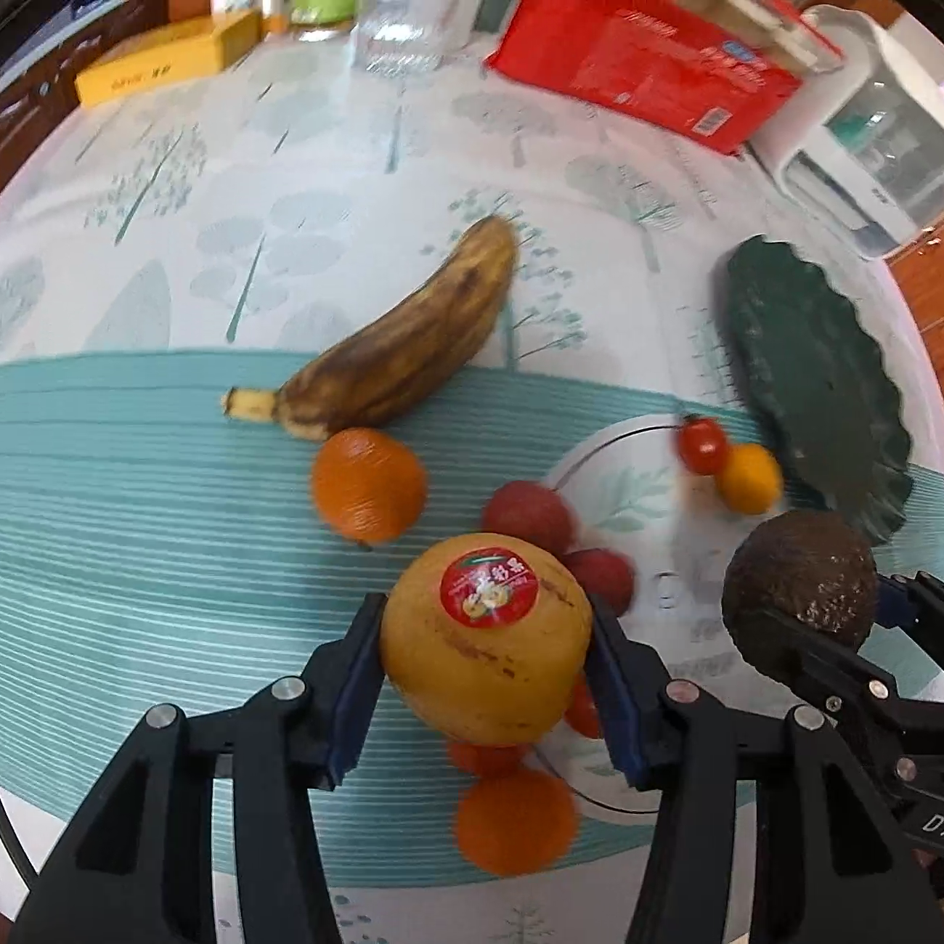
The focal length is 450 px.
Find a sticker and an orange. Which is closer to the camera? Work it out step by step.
Sticker: pixel (487, 588), depth ≈ 9.3 cm
Orange: pixel (366, 476), depth ≈ 13.5 cm
Depths: 9.3 < 13.5
Closer: sticker
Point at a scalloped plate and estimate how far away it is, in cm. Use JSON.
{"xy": [814, 378], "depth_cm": 24.9}
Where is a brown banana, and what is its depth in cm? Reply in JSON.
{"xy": [399, 359], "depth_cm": 14.9}
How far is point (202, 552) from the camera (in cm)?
14.7
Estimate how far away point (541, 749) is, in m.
0.159
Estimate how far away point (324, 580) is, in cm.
15.6
